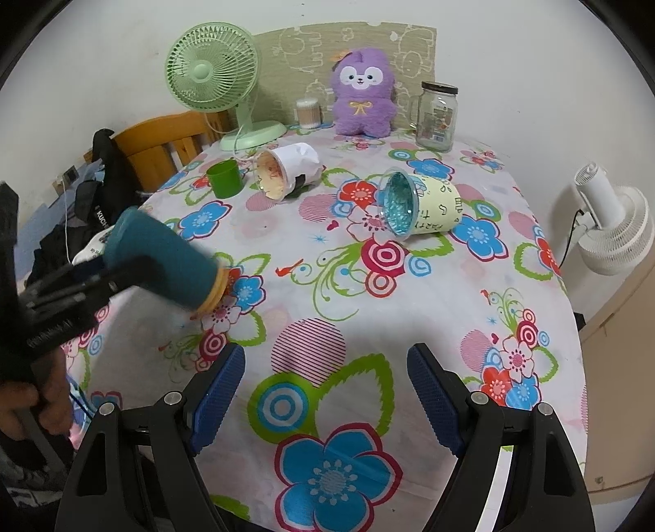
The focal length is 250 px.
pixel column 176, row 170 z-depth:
78.5cm
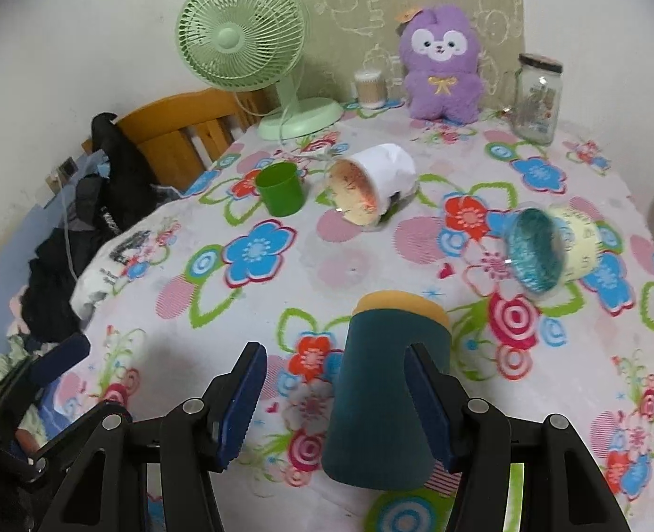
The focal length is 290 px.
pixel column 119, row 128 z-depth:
73.1cm
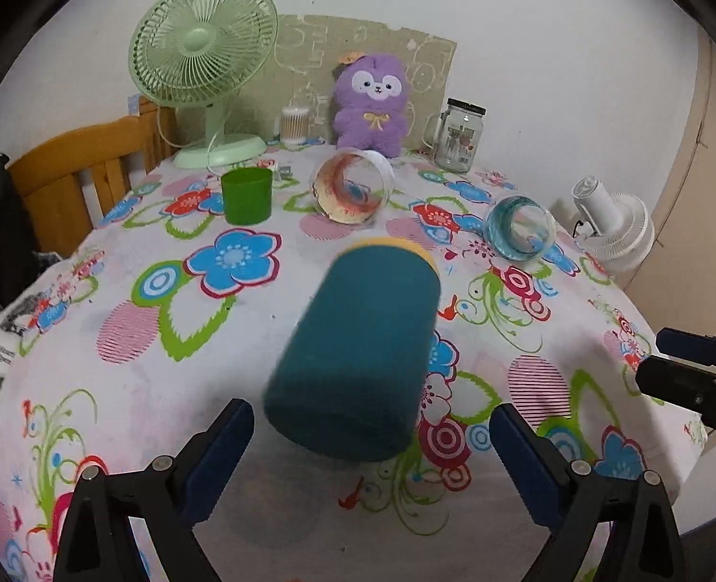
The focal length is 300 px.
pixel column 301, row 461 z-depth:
12.1cm
